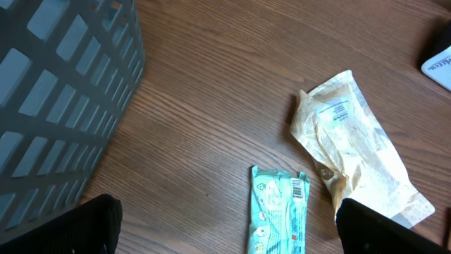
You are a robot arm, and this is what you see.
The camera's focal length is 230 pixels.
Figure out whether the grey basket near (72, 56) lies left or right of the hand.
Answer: left
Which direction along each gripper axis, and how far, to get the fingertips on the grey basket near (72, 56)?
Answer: 0.095 metres left, 0.050 metres up, 0.075 metres forward
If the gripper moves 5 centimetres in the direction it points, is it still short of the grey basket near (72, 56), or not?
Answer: yes
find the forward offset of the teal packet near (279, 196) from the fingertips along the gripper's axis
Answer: 0.155 metres
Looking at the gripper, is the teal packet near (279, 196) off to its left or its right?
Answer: right
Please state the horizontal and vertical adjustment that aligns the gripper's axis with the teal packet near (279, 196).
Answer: 0.069 metres right, 0.137 metres down
